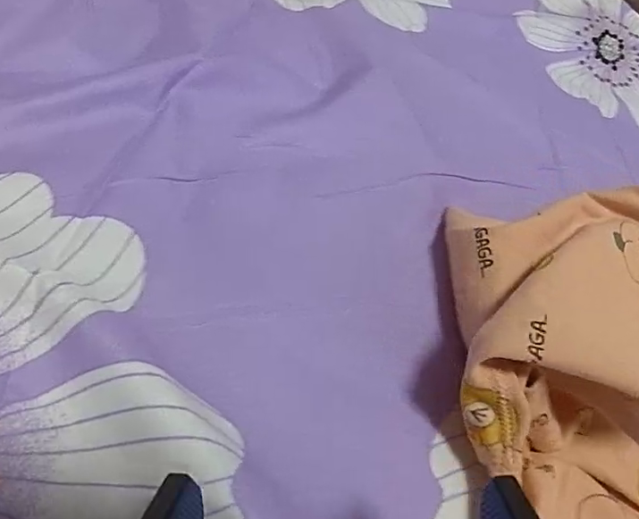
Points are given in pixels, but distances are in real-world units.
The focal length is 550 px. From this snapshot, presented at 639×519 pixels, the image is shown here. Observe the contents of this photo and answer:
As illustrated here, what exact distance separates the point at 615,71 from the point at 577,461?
0.499 m

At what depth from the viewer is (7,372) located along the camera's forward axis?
144 millimetres

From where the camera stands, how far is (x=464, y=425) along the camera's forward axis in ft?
0.637

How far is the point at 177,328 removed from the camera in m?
0.177

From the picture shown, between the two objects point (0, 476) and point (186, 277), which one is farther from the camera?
point (186, 277)

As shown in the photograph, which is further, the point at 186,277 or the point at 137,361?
the point at 186,277

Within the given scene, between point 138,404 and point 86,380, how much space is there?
0.018 metres

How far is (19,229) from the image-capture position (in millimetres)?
176

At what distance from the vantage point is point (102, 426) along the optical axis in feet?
0.471

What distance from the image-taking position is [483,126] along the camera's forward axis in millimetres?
347

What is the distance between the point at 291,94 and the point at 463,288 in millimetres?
139

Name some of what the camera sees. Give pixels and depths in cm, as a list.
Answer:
- purple flowered bedspread [169, 77]: 24.9 cm

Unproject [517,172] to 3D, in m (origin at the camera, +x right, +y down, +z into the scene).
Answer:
(0.123, -0.057, 0.327)

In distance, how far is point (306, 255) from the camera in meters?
0.217

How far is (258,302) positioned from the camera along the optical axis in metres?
0.195

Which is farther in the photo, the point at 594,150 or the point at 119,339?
the point at 594,150

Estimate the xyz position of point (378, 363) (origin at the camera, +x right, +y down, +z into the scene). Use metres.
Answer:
(0.022, 0.038, 0.197)
